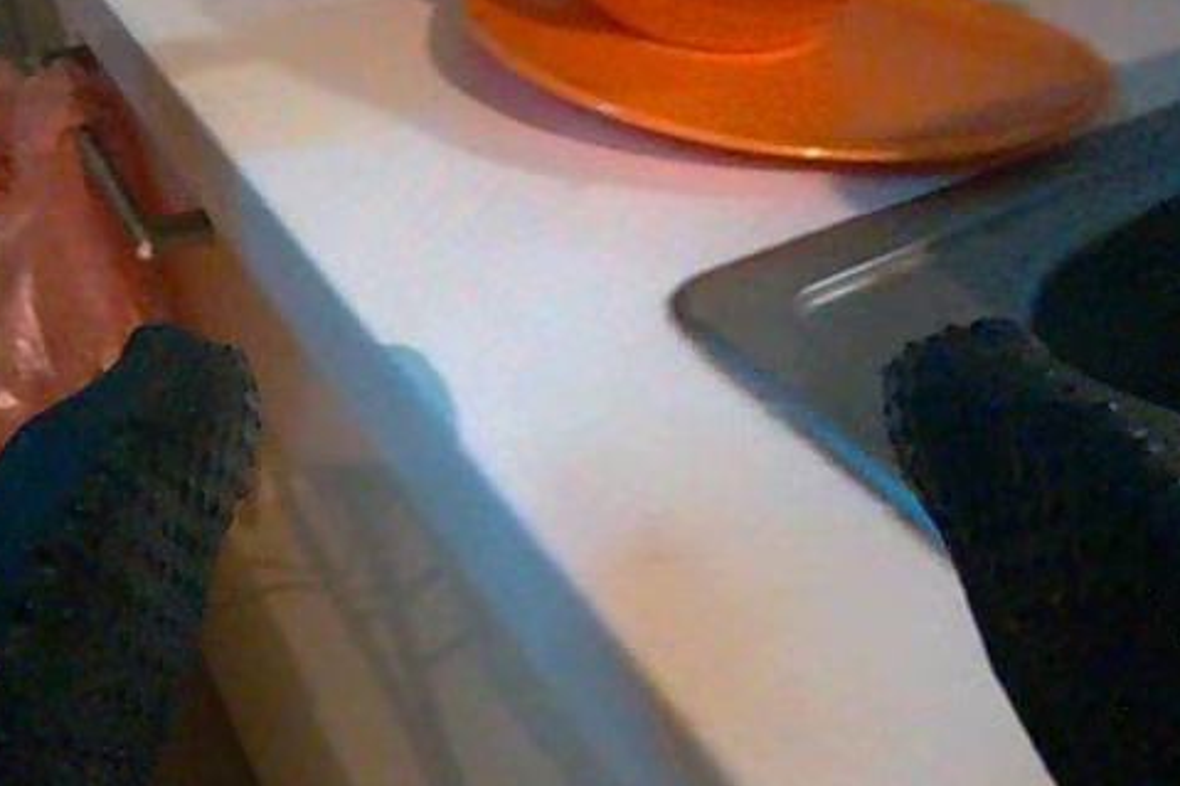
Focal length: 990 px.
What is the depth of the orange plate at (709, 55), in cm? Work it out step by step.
Physical size ~ 21.5 cm
Endpoints: (475, 36), (1111, 88)
Apparent size = sqrt((1111 - 475)**2 + (88 - 36)**2) = 638 px
Distance from the camera = focal length * physical size / apparent size = 990 * 21.5 / 638 = 33.4 cm
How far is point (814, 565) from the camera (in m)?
0.187
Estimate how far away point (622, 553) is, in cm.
19.0
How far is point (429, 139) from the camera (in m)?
0.313
